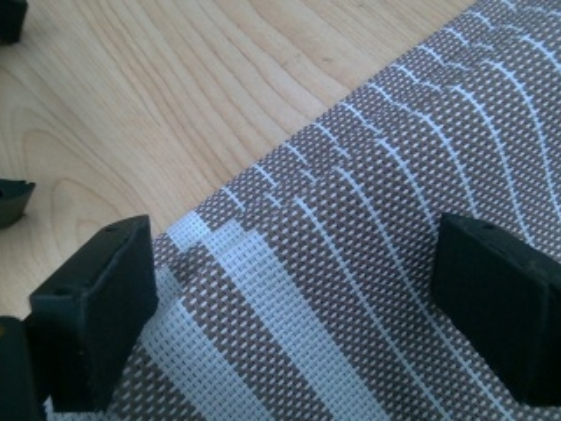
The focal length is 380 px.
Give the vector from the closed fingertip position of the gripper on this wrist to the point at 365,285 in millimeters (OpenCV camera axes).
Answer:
(17, 12, -19)

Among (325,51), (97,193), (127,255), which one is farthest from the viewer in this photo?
(325,51)

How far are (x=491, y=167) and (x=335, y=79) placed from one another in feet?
0.270

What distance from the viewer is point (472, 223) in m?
0.086

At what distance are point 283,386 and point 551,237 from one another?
0.282 feet

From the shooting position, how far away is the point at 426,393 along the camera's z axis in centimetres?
10.0

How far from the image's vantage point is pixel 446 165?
0.309ft

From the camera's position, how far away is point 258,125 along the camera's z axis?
0.153 m

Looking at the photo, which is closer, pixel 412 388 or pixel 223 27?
pixel 412 388

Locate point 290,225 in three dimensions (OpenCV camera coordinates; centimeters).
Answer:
(0.2, 0.3, 8.6)

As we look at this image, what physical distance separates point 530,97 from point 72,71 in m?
0.177

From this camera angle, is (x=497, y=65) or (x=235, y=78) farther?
(x=235, y=78)

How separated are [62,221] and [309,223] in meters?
0.102

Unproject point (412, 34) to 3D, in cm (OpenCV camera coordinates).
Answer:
(5.8, -7.8, 17.0)

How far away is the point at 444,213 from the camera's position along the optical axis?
0.305 ft

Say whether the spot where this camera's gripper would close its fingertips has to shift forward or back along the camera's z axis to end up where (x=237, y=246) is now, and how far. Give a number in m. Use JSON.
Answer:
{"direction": "back", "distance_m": 0.028}

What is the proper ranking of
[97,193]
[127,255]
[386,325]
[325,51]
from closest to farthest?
1. [127,255]
2. [386,325]
3. [97,193]
4. [325,51]

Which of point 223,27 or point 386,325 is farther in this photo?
point 223,27

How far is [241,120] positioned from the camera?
0.506 feet

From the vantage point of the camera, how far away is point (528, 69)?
0.113 meters

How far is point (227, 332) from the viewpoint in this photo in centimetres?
8.4

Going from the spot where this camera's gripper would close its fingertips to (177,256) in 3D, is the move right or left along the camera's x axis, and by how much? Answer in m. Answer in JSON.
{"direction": "left", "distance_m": 0.031}

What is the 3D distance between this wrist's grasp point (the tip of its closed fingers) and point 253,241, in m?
0.029

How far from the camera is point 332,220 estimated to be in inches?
3.48

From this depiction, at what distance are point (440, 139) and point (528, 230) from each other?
0.040 metres

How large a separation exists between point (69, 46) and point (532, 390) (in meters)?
0.207

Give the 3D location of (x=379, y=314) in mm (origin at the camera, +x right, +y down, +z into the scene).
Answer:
(24, 26, 96)
